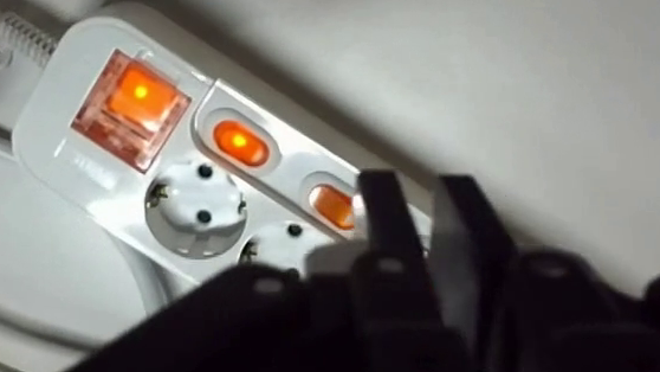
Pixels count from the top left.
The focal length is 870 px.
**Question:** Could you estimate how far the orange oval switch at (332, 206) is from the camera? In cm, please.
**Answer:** That's 32.0 cm.

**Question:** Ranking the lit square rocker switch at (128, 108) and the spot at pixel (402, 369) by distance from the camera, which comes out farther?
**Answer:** The lit square rocker switch at (128, 108), I'd say.

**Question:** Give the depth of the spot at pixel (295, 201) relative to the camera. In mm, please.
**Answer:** About 323 mm.

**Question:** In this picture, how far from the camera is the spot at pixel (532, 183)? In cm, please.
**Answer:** 35.1 cm.

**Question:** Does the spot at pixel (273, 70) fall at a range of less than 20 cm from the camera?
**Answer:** No.

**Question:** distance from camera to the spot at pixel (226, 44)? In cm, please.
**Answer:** Estimated at 33.9 cm.

